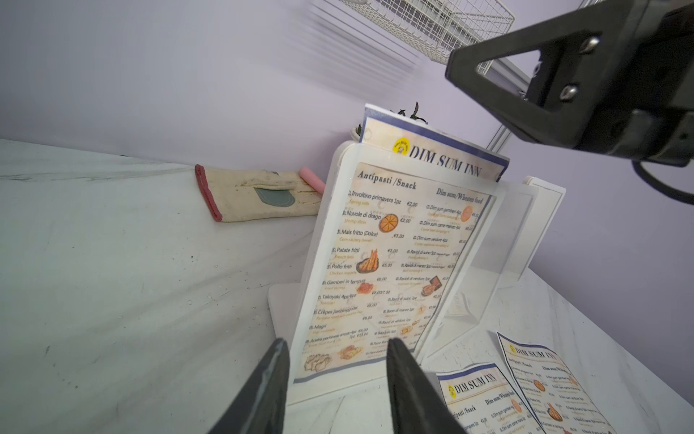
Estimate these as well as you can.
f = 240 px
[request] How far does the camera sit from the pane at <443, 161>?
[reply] Roughly 168 mm
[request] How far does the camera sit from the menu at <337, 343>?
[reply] Roughly 205 mm
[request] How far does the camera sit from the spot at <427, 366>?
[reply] Roughly 303 mm
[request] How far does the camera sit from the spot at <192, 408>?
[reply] Roughly 191 mm
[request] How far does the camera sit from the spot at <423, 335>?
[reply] Roughly 258 mm
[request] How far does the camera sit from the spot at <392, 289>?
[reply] Roughly 205 mm
